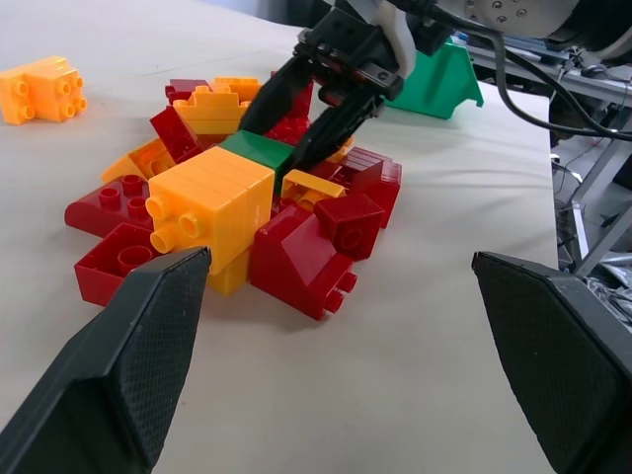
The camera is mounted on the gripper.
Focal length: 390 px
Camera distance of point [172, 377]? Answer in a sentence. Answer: Point [172, 377] sits about 7.6 centimetres away.
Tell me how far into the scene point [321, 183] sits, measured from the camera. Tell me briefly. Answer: Approximately 21.6 centimetres.
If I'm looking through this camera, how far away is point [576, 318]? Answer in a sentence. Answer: That's 6.5 centimetres.
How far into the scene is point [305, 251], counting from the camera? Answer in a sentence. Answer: It's 17.6 centimetres away.
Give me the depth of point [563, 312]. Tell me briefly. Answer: 6.7 centimetres from the camera.
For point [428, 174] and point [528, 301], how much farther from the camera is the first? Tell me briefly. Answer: About 24.8 centimetres.
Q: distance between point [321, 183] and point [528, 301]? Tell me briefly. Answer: ~15.1 centimetres
